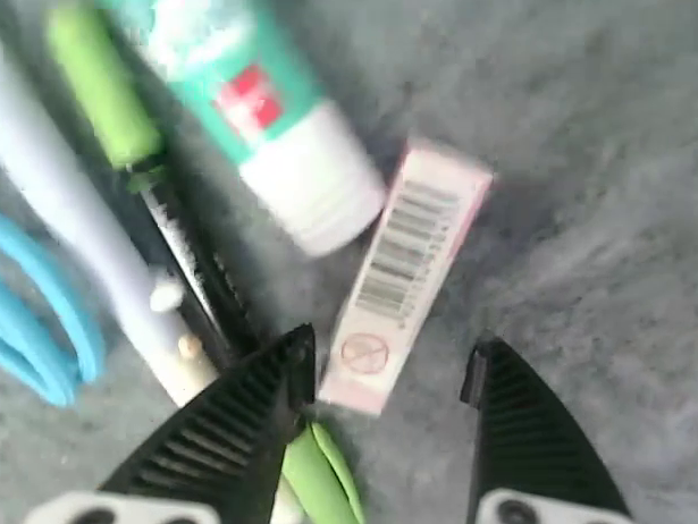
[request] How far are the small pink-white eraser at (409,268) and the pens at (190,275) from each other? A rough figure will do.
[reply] Looks like 5 centimeters.
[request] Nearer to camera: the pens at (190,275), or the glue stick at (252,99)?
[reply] The glue stick is closer.
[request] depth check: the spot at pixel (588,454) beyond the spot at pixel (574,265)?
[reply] No.
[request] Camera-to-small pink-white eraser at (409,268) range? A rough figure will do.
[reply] Depth: 10 centimeters.
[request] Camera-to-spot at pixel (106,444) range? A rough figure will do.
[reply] About 15 centimeters from the camera.
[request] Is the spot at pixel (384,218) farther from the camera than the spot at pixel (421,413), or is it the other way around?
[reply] The spot at pixel (421,413) is more distant.
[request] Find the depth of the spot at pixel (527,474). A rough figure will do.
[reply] Estimated at 8 centimeters.
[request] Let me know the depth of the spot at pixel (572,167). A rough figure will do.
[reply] Depth: 10 centimeters.
